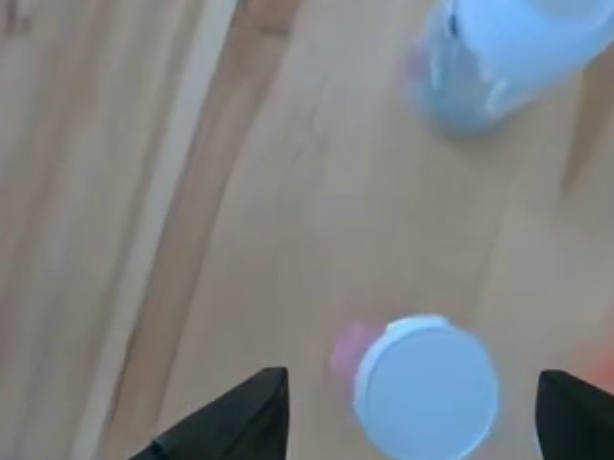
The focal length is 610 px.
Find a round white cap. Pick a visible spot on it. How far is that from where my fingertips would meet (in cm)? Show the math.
Where the fingertips would meet: at (426, 401), depth ≈ 11.0 cm
Round white cap: at (426, 381), depth ≈ 10.3 cm
Ahead = object depth − fingertip depth = 10.3 − 11.0 = -0.7 cm
Right of the fingertips ≈ -0.1 cm
Down from the fingertips ≈ -0.4 cm
Distance = √(ahead² + right² + down²) = √((-0.7)² + (-0.1)² + (-0.4)²) = 0.8 cm
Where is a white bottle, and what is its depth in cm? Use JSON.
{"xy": [535, 8], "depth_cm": 11.3}
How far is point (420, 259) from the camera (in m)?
0.175
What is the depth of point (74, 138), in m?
0.156
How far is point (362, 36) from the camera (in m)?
0.170
